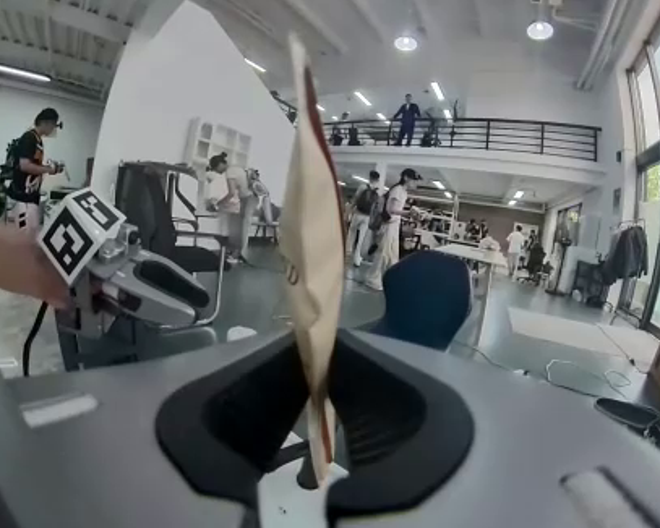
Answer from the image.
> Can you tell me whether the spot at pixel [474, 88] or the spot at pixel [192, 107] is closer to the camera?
the spot at pixel [192, 107]
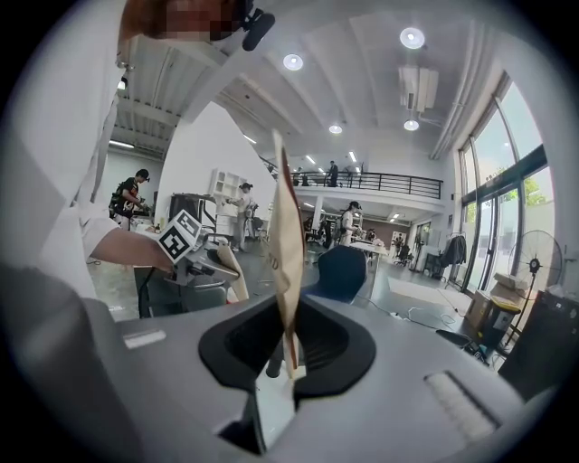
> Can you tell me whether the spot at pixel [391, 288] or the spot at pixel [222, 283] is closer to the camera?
the spot at pixel [222, 283]
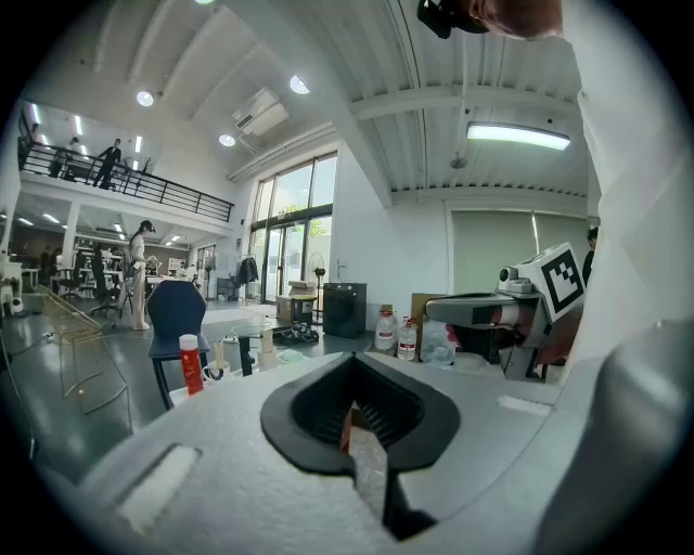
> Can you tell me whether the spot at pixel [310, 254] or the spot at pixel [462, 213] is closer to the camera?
the spot at pixel [462, 213]
